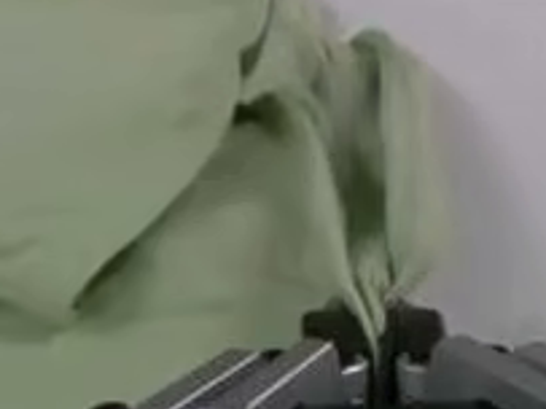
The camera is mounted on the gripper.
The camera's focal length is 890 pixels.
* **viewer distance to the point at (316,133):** 30 centimeters
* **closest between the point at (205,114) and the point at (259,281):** the point at (259,281)
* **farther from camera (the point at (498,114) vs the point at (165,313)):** the point at (498,114)
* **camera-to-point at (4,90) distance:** 37 centimeters
